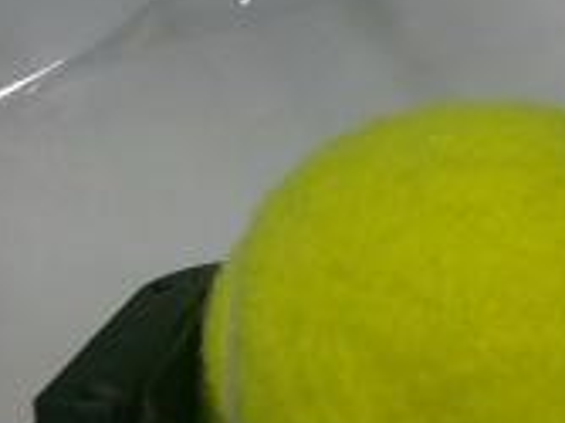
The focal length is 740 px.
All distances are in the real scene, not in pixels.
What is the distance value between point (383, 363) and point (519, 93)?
0.566 ft

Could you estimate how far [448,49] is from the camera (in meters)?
0.229

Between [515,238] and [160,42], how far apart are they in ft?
0.625

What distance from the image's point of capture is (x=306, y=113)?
0.227 metres

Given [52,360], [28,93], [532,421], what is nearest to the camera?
[532,421]

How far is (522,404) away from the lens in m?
0.064

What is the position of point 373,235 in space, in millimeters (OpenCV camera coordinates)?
(9, 2, 73)

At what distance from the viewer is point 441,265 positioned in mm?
69

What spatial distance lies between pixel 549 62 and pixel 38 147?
0.157 m

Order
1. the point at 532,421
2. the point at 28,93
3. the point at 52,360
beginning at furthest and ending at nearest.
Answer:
the point at 28,93
the point at 52,360
the point at 532,421

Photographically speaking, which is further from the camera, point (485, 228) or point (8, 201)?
point (8, 201)

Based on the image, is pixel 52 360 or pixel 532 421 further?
pixel 52 360

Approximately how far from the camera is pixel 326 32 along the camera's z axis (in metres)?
0.237

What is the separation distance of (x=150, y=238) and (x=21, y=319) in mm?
41

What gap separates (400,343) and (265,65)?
177mm

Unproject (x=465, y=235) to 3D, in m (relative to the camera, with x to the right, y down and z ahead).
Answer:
(0.018, 0.002, 0.070)

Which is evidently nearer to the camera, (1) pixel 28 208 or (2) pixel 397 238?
(2) pixel 397 238

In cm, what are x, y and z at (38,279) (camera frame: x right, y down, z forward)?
(-6.7, 2.0, 21.8)

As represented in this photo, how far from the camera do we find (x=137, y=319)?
0.087 m

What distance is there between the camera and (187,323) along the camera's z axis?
3.41 inches

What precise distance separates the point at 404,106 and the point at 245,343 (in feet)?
0.520

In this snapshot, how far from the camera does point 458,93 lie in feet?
0.731

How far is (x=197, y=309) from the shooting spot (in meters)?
0.090
